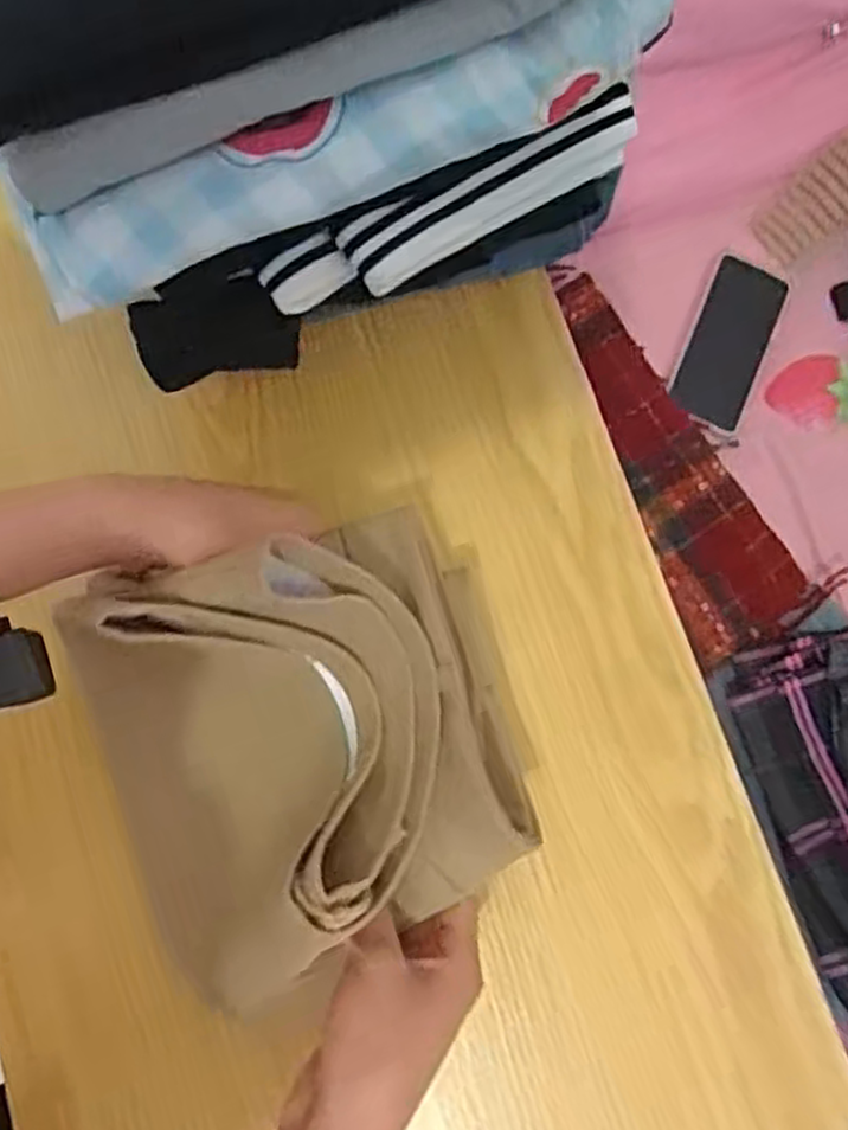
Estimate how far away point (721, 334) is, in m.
0.834
